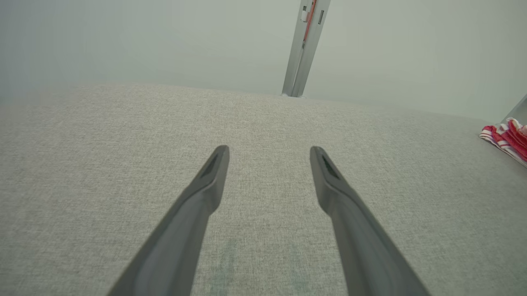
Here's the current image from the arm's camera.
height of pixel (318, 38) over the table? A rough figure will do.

5 centimeters

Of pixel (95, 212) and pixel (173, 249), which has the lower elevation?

Pixel (95, 212)

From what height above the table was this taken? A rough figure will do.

16 centimeters

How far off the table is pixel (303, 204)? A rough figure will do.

0 centimeters

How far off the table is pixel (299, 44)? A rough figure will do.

2 centimeters

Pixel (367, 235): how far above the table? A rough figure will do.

10 centimeters

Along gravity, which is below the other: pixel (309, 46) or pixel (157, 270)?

Pixel (309, 46)

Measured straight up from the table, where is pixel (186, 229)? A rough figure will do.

9 centimeters

